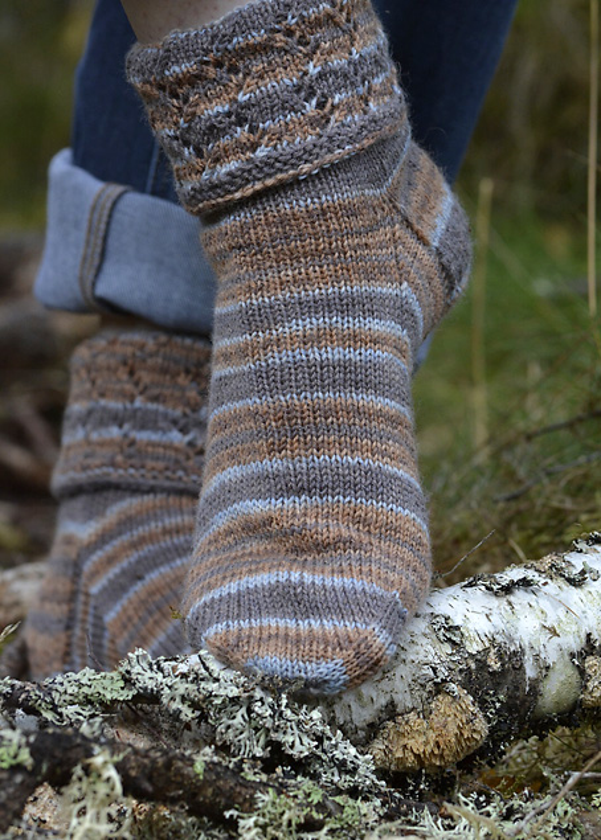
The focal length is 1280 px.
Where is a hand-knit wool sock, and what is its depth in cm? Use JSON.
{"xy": [123, 502], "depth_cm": 62.4}
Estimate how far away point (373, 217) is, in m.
0.517
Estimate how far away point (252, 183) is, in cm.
49.3
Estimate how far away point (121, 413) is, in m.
0.628
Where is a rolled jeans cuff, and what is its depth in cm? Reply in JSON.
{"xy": [122, 253], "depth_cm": 62.4}
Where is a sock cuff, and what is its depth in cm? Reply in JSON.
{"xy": [135, 414], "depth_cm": 62.7}
